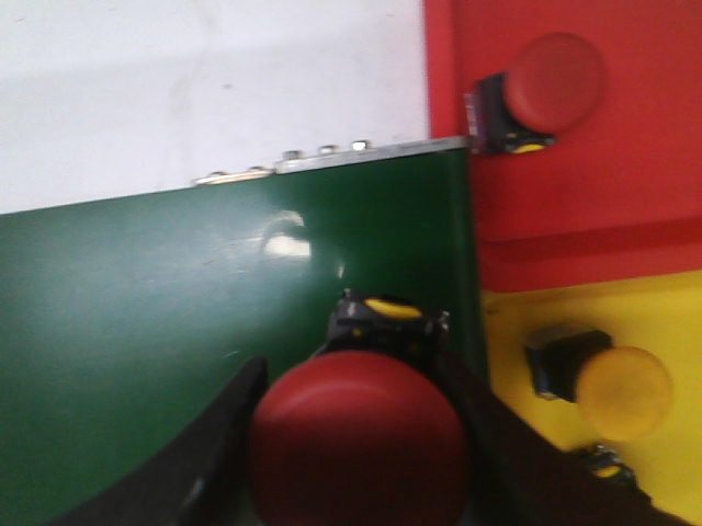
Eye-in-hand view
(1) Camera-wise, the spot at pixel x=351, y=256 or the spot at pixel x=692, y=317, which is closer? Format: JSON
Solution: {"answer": "spot at pixel x=351, y=256"}
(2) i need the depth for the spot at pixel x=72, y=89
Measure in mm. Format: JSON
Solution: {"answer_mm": 279}
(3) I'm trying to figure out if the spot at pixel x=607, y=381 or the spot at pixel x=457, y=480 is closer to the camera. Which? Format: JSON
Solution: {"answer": "spot at pixel x=457, y=480"}
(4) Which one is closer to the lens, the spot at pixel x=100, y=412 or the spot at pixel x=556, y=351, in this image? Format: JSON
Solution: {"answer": "spot at pixel x=100, y=412"}
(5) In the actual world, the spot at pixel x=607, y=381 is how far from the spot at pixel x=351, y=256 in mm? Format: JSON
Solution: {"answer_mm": 113}
